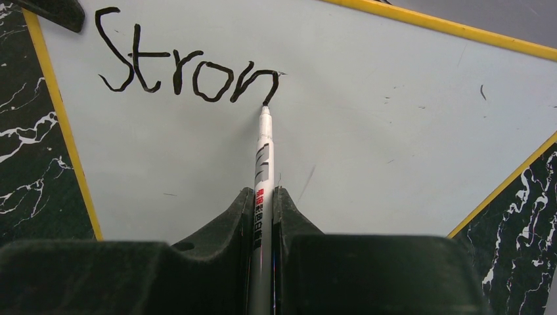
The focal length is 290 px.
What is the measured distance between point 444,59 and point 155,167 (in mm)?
211

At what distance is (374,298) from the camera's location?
0.099 ft

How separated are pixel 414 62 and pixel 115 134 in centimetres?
20.2

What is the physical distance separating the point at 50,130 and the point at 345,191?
0.330 metres

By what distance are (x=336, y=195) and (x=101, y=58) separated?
0.194 meters

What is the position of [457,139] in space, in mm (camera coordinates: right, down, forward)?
(130, -15, 205)

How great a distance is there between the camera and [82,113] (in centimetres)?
18.5

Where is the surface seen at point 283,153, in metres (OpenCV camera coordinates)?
(0.003, -0.005, 0.212)

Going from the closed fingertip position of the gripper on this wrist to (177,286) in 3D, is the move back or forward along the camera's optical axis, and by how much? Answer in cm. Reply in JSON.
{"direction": "back", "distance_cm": 10.6}

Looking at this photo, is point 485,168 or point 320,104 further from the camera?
point 485,168

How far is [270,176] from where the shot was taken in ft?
0.489

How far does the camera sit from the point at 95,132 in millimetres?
196

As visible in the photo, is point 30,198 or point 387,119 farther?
point 30,198

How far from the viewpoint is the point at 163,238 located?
27.7cm

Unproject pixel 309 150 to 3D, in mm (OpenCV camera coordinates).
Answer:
(22, -7, 211)

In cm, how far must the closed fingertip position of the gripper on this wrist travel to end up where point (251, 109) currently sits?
6.4

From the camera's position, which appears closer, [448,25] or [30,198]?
[448,25]

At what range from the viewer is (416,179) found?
231 millimetres

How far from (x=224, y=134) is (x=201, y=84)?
0.130ft

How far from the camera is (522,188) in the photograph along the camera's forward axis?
473mm

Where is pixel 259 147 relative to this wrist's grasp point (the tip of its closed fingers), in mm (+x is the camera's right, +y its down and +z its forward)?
(-3, -25, 12)

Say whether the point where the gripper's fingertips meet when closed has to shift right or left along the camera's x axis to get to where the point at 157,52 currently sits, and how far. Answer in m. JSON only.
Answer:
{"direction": "left", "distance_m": 0.062}

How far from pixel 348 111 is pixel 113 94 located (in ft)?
0.494

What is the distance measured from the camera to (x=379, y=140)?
0.674 feet

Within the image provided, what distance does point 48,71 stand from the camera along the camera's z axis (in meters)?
0.165

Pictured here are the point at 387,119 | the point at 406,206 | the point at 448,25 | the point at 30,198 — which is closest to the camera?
the point at 448,25

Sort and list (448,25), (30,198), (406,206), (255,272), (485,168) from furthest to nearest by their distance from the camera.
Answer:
(30,198), (406,206), (485,168), (448,25), (255,272)
